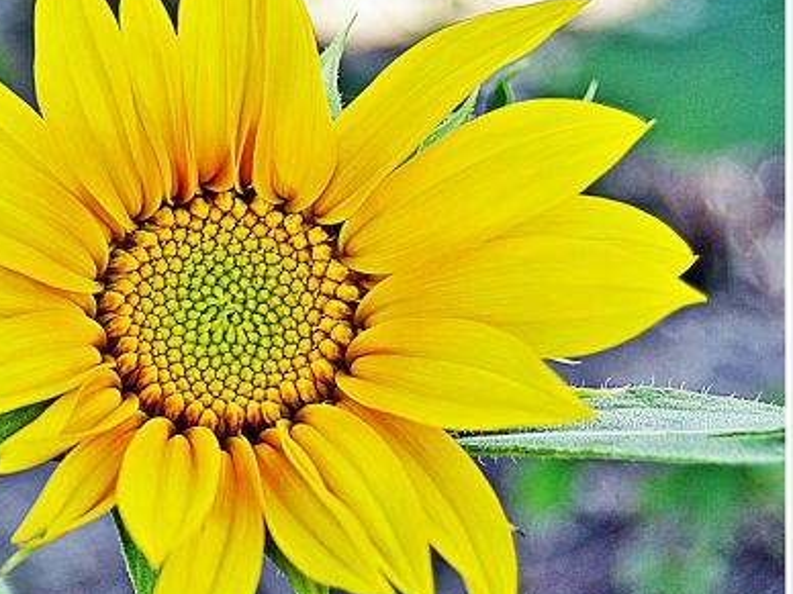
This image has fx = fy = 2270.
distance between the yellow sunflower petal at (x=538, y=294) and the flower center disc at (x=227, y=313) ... 49 mm
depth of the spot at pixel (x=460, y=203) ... 332 mm
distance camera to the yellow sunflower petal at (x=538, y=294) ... 325 mm
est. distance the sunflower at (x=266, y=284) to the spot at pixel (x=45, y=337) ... 39 mm
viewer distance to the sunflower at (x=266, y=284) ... 346 mm
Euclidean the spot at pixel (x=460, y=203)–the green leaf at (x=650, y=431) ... 43 mm
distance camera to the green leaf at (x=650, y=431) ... 325 mm
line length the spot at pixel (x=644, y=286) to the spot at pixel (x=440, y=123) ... 41 mm
